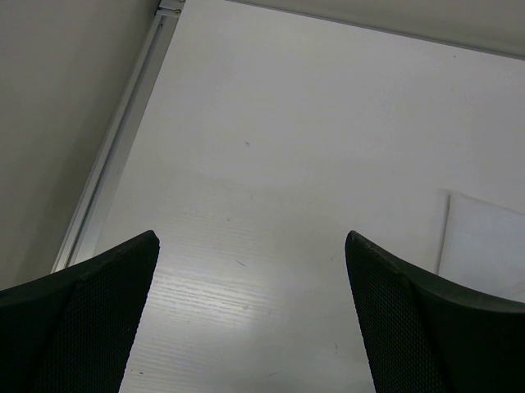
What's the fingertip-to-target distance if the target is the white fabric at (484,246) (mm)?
424 millimetres
